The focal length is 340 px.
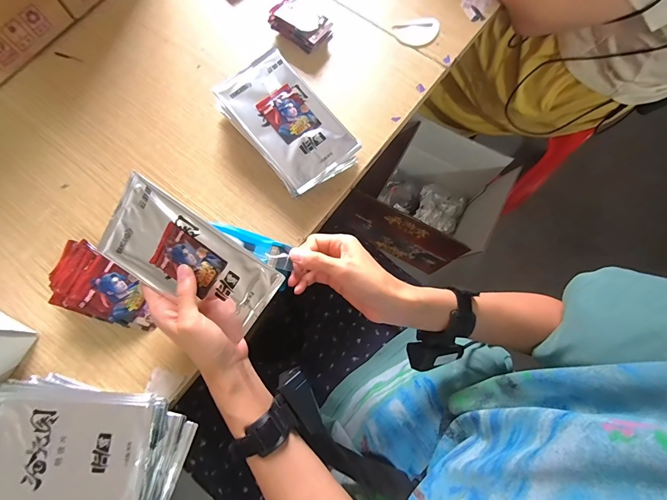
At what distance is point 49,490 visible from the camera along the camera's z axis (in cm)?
32.7

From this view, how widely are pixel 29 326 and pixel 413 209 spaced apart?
1042 millimetres

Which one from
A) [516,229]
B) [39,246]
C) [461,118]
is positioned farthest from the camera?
[516,229]

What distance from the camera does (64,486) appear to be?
0.33 meters

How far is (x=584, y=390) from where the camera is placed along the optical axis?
0.29 m

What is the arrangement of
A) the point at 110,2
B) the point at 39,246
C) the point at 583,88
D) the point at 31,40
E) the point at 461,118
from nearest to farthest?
the point at 39,246 → the point at 31,40 → the point at 110,2 → the point at 583,88 → the point at 461,118

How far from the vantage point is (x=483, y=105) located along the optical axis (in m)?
0.90

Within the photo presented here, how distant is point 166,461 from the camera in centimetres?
35.5

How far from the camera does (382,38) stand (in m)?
0.53

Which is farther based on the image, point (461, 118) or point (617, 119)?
point (461, 118)

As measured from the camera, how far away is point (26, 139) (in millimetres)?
458

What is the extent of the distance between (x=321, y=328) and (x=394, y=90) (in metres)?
0.39

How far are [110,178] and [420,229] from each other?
718 millimetres

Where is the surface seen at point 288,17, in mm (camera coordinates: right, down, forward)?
(-66, -339, 492)

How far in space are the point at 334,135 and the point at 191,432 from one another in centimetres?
38.3

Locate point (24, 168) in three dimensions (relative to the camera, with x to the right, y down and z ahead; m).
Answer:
(-0.408, -0.107, 0.445)

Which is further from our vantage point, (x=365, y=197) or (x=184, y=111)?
(x=365, y=197)

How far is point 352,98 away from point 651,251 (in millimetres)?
1180

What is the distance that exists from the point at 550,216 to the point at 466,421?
1129 mm

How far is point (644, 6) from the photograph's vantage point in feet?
1.55

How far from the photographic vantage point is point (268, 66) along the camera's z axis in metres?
0.44

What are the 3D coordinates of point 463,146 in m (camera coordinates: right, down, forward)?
(0.380, -0.303, 0.986)
